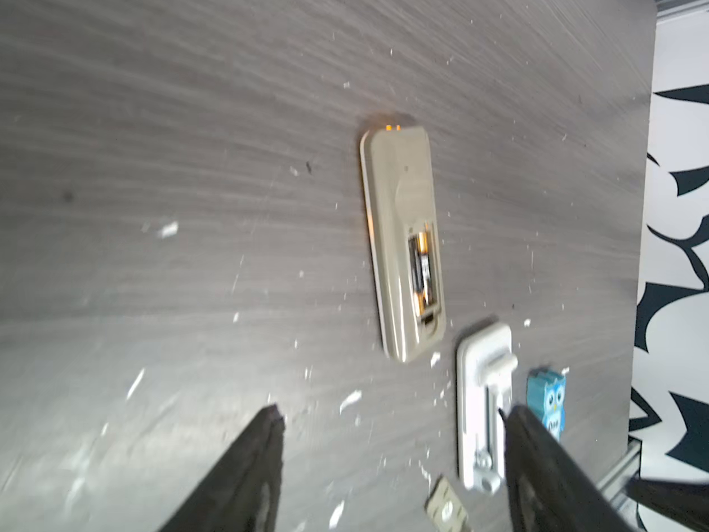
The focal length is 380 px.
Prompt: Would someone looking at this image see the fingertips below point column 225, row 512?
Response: no

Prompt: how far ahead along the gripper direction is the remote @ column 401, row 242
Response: 5 in

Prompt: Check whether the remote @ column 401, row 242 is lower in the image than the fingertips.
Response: no

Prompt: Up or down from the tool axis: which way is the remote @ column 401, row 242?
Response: down

